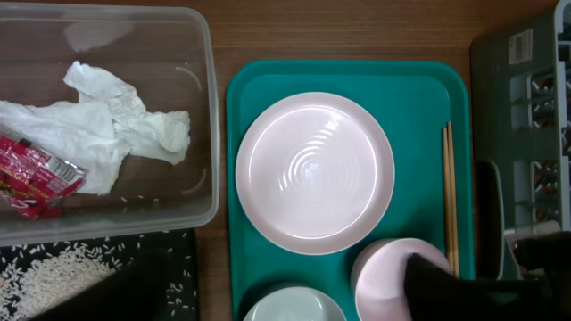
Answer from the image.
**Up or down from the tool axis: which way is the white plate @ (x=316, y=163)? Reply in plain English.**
The gripper should go down.

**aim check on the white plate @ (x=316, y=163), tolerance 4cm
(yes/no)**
No

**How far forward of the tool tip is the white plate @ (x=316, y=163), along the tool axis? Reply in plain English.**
24.1cm.

